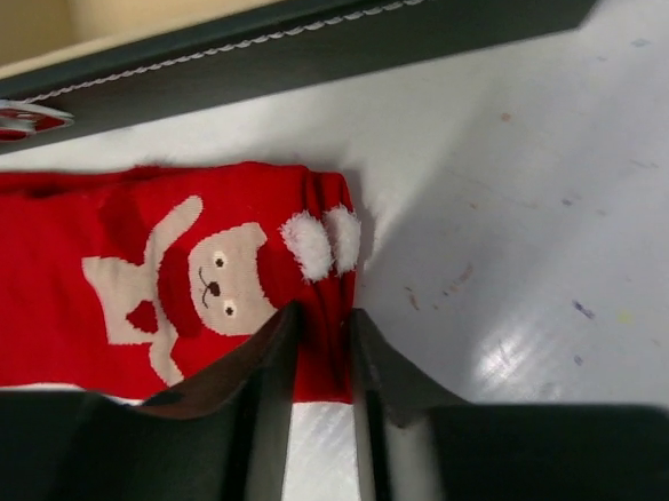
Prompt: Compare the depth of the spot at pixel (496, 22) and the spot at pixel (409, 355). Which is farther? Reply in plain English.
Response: The farther one is the spot at pixel (409, 355).

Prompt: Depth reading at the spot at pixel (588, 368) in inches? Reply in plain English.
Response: The depth is 5.3 inches.

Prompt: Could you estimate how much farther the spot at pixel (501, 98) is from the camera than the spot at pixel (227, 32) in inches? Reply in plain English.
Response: 1.1 inches farther.

